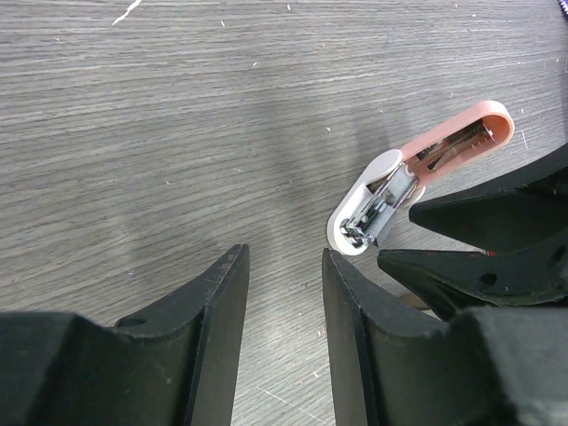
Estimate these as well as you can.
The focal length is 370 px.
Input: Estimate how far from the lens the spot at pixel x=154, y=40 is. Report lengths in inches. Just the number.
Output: 6.5
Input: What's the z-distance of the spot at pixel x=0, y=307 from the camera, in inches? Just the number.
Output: 5.3
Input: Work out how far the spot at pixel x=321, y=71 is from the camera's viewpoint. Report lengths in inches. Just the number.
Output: 8.3
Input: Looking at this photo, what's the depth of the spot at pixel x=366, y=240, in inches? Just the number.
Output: 8.1
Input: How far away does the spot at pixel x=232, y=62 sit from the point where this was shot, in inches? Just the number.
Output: 7.3
